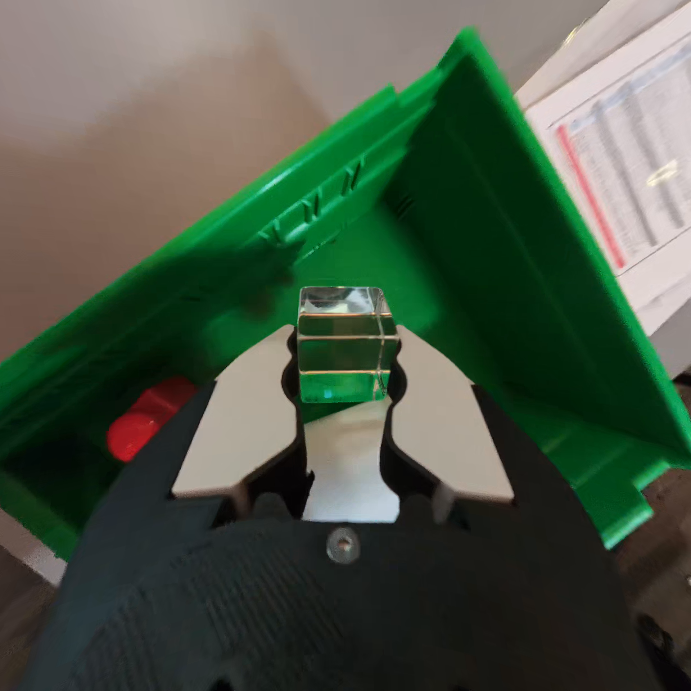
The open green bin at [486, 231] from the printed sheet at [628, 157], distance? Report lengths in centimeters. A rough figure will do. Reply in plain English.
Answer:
18cm
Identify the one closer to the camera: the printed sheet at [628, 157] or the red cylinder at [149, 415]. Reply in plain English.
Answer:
The nearer one is the red cylinder.
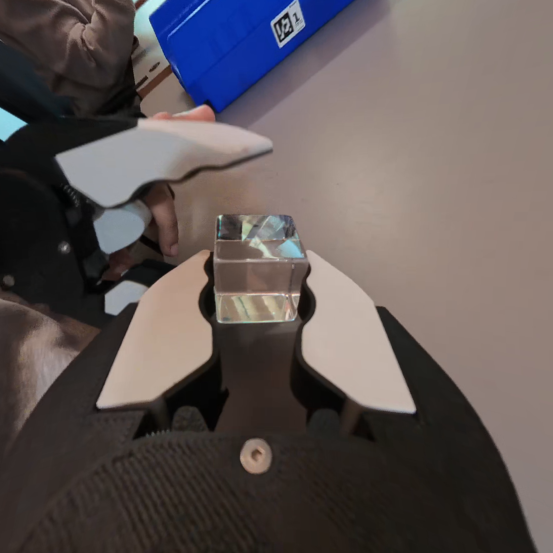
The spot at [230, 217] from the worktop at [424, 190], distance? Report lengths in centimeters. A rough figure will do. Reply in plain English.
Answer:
14cm
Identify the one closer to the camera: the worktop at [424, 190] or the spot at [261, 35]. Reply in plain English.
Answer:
The nearer one is the worktop at [424, 190].
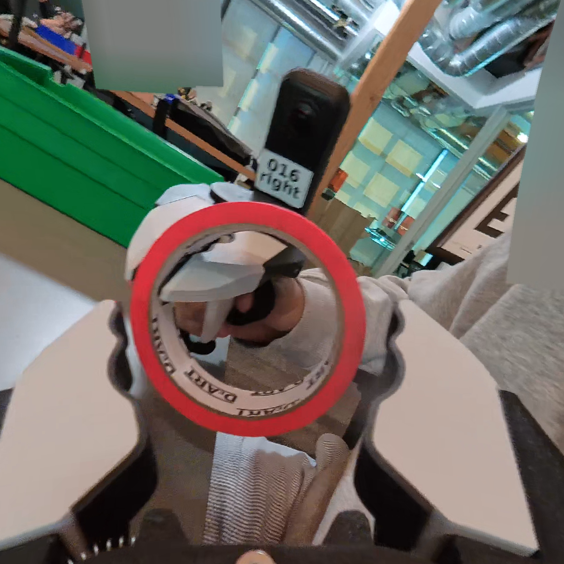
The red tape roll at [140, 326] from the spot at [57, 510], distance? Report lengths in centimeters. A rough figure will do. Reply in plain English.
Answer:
10cm
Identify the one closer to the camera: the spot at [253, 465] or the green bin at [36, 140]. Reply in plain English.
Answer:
The nearer one is the spot at [253, 465].
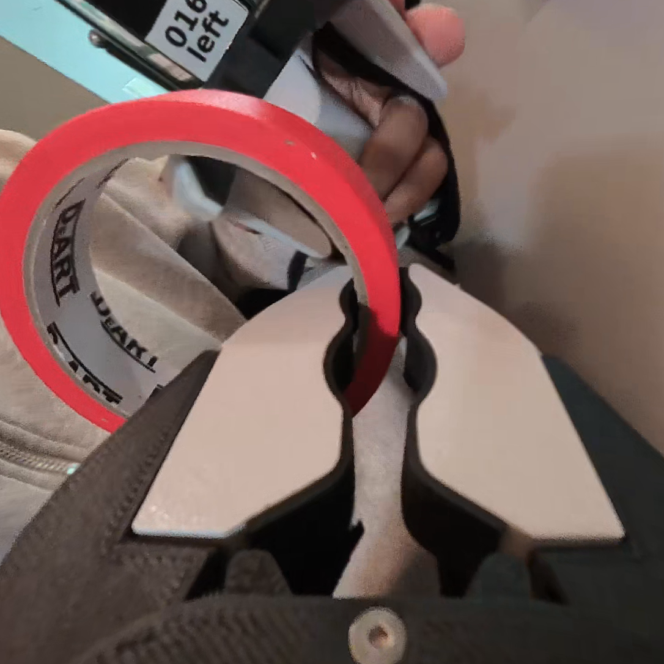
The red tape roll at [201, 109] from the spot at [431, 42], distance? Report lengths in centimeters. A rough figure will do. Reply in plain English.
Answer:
8cm
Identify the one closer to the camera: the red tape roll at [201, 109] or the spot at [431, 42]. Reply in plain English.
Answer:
The nearer one is the red tape roll at [201, 109].
